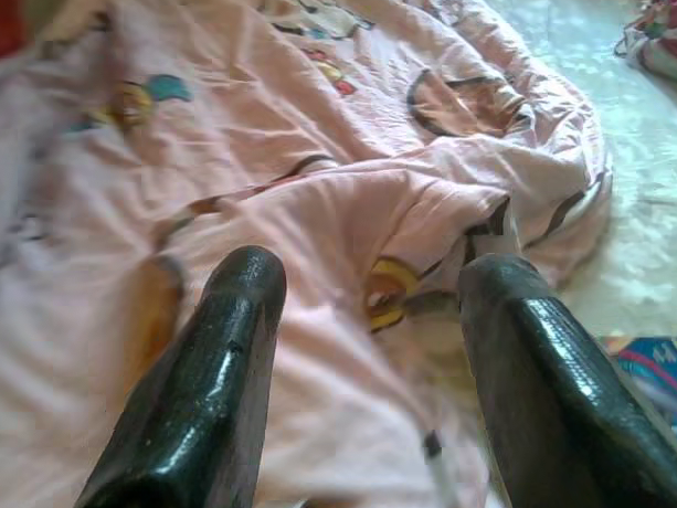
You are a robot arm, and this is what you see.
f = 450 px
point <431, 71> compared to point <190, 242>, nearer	Point <190, 242>.
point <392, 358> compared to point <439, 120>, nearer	Point <392, 358>.
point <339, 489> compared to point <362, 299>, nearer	Point <339, 489>.
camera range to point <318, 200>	315 millimetres.
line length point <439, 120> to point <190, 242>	381 millimetres.
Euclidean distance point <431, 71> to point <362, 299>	452 millimetres.
